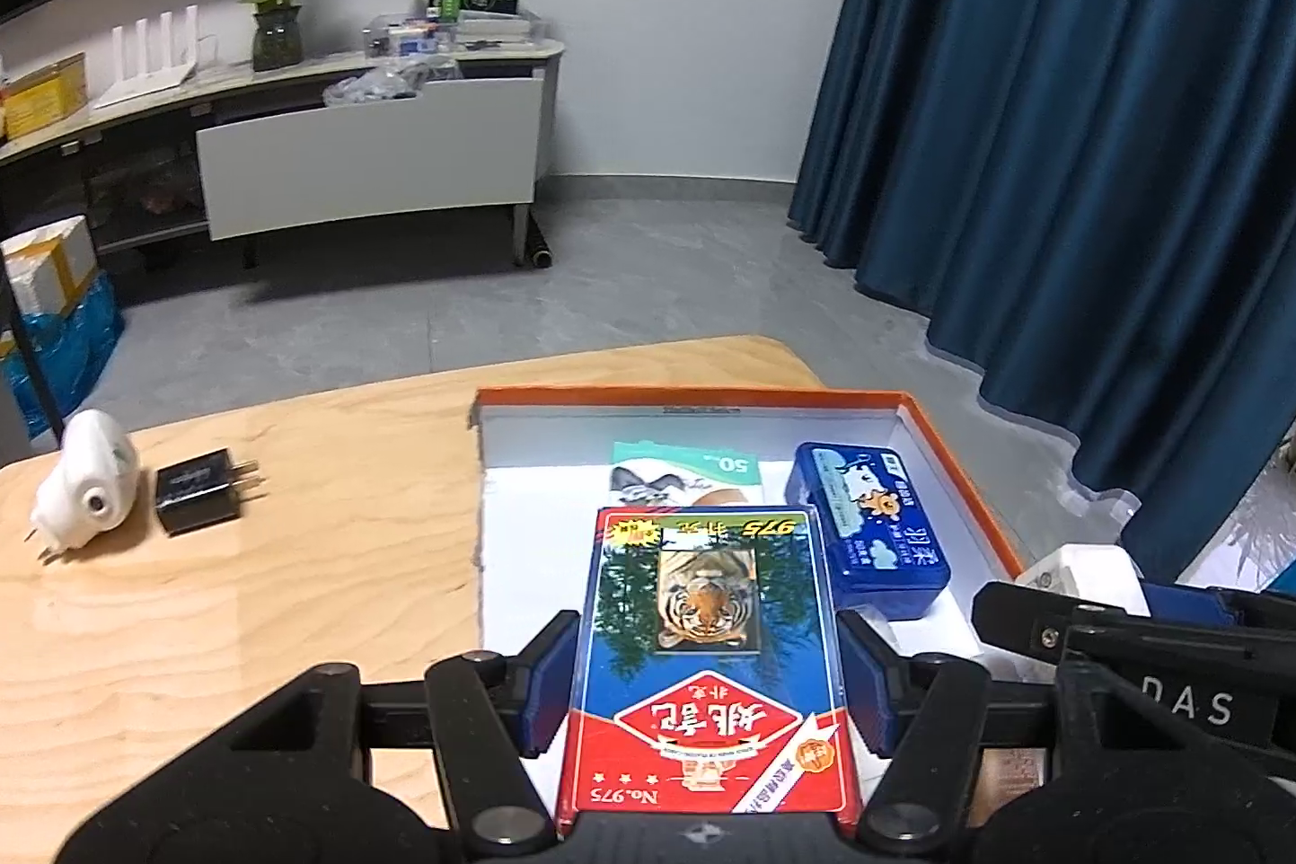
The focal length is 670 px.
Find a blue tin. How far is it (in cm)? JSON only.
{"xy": [883, 553], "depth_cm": 29.2}
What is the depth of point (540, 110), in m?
1.021
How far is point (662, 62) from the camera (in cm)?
144.8
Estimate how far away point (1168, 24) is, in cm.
67.8
